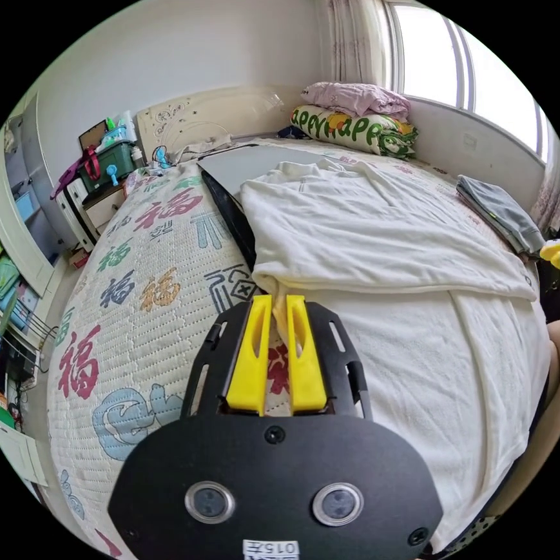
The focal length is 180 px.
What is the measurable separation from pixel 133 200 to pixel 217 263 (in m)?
0.887

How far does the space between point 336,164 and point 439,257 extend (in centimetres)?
49.6

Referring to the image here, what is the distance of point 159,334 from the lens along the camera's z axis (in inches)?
8.30

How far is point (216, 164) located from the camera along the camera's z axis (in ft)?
2.772

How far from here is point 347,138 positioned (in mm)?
1202

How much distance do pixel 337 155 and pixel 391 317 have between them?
107.0 cm

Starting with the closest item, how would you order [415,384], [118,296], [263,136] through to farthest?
[415,384], [118,296], [263,136]

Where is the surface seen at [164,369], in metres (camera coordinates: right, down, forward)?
(-0.143, 0.108, 0.180)

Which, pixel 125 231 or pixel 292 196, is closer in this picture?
pixel 292 196

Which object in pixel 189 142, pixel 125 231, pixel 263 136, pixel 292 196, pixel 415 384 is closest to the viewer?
pixel 415 384

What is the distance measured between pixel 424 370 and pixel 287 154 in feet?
3.379

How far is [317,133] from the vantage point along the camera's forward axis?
145.0cm

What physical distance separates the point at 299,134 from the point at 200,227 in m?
1.970

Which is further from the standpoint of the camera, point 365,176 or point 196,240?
point 365,176

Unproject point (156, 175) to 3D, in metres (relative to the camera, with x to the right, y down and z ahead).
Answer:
(-0.926, -0.809, 1.067)

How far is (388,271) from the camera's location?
0.213 m

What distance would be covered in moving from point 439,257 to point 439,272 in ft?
0.197

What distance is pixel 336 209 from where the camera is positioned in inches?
13.80

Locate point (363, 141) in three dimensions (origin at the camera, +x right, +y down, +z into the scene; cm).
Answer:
(64.5, -109.9, 110.6)

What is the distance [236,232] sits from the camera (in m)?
0.345

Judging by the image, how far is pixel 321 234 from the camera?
0.930 feet

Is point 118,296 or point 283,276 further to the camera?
point 118,296

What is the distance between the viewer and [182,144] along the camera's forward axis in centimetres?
138.0
